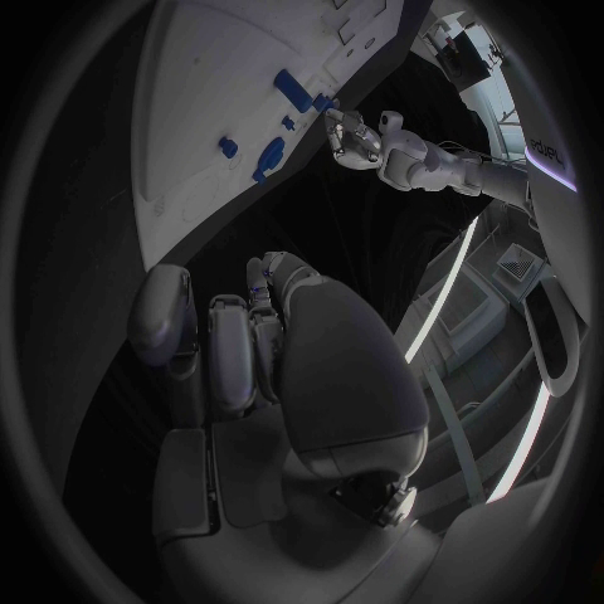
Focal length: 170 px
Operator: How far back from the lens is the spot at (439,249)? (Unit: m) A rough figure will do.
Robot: around 1.09 meters
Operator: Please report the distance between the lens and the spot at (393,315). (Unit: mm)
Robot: around 1022 millimeters
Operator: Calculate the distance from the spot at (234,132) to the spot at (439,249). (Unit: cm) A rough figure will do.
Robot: around 160 centimeters
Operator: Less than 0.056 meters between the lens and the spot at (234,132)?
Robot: nope
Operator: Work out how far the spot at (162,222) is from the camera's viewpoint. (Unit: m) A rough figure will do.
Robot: around 0.14 meters
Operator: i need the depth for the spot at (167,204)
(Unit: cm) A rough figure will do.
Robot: around 13 centimeters
